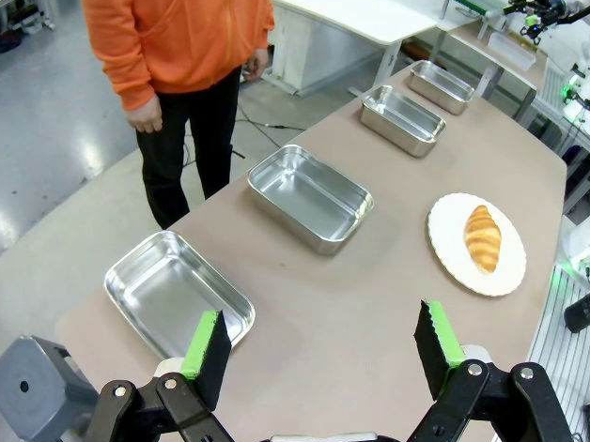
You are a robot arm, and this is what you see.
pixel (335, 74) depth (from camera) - 237 centimetres
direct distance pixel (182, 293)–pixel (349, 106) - 56 centimetres
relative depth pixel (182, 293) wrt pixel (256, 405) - 6 centimetres
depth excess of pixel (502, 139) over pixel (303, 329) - 36 centimetres
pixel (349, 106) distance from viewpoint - 76 centimetres
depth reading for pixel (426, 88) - 82 centimetres
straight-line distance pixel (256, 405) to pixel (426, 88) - 83 centimetres
